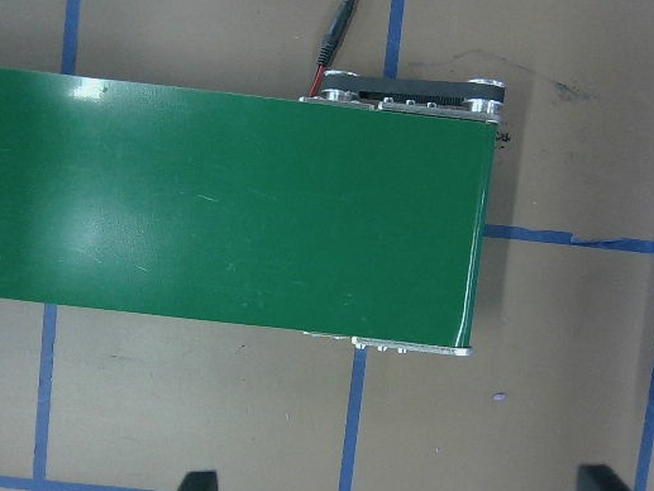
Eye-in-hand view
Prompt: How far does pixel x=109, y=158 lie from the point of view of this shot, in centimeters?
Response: I'd say 38 cm.

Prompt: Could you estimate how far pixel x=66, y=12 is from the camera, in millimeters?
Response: Roughly 451 mm from the viewpoint.

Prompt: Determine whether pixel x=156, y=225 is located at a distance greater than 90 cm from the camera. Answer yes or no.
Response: No.

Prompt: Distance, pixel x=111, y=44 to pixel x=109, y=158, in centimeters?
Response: Best guess: 12 cm.

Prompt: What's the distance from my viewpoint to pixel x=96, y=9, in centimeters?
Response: Depth: 45 cm.

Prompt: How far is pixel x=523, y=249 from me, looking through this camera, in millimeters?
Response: The camera is 447 mm from pixel x=523, y=249.

